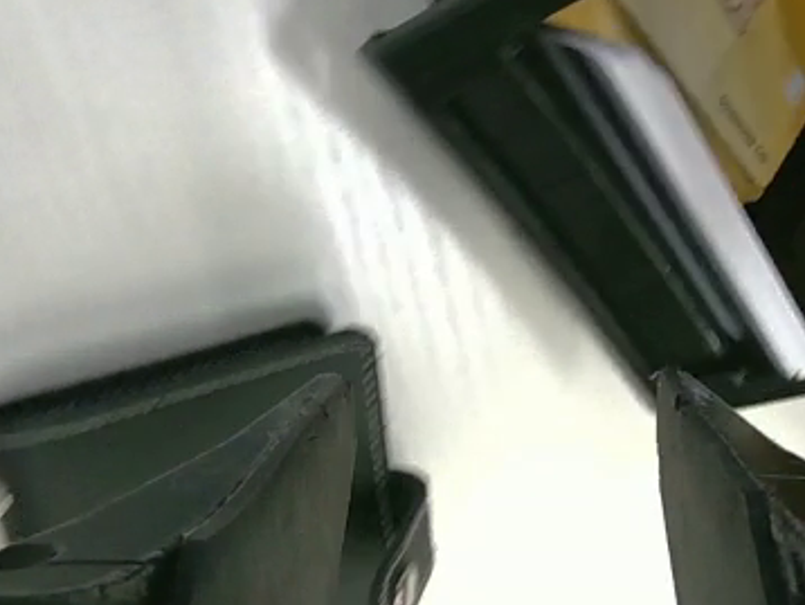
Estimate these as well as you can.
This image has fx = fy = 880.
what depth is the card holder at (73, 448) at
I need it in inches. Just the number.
6.5
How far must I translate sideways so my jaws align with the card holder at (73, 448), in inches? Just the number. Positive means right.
-3.2
